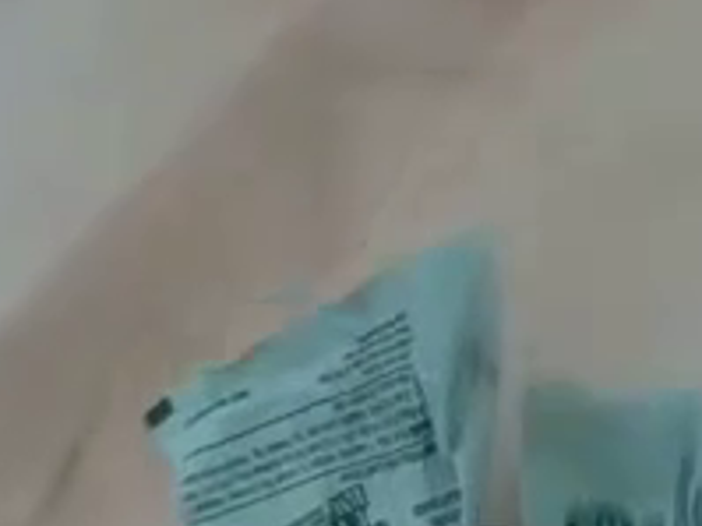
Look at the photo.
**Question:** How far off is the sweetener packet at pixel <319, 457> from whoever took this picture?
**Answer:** about 4.7 in

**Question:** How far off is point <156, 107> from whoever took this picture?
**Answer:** about 7.4 in

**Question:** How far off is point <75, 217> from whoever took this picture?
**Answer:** about 7.1 in

